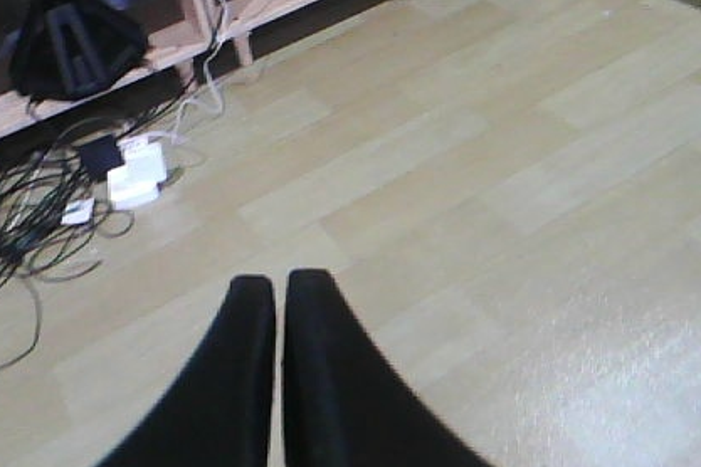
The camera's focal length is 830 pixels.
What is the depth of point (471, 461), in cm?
7.2
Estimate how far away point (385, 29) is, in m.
1.916
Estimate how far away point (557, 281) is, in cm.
125.4
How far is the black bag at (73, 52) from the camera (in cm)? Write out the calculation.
Physical span ~ 23.1 cm
Endpoints: (23, 27), (122, 77)
Span in the image = sqrt((122 - 23)**2 + (77 - 27)**2) = 111 px
Distance from the camera = focal length * physical span / span in the image = 830 * 23.1 / 111 = 172.7 cm
